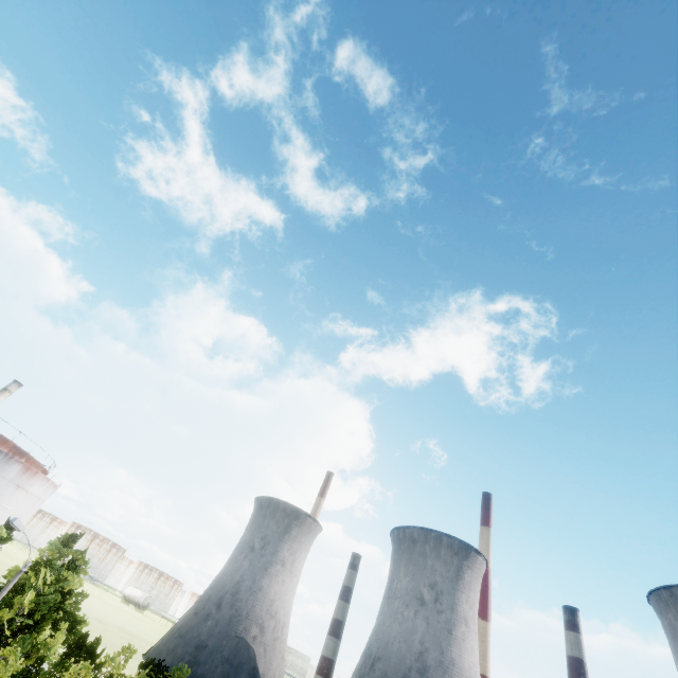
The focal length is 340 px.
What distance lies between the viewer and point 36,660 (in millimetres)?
18219

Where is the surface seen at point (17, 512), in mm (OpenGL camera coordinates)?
(-49704, -26776, -52406)

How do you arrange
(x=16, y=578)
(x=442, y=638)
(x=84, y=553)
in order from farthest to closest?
1. (x=442, y=638)
2. (x=84, y=553)
3. (x=16, y=578)

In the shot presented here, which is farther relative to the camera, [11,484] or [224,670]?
[224,670]

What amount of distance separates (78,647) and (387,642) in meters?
73.5

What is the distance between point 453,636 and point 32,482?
83.3 meters

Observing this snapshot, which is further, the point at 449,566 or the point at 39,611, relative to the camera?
the point at 449,566

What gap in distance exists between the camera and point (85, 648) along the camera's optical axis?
17.8m

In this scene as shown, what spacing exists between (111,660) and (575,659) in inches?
3418

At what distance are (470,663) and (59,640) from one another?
79.4 m

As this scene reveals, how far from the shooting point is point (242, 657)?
3118 inches

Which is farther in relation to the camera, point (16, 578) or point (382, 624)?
point (382, 624)

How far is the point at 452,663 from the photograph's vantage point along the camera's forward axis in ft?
217

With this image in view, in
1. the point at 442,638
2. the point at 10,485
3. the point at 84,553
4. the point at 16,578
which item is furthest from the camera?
the point at 442,638

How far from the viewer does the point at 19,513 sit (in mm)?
52750

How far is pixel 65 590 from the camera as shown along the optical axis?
22484mm

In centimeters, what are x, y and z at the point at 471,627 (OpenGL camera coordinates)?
(2863, -6216, -7300)

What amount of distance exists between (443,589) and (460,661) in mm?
11598

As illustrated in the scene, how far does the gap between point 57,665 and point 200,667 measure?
82.8m

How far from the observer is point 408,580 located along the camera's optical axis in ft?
257

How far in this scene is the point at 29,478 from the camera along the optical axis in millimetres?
53594

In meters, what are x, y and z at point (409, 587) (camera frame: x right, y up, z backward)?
(15.98, -56.33, -76.88)

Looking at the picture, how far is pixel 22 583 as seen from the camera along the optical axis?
22.2m
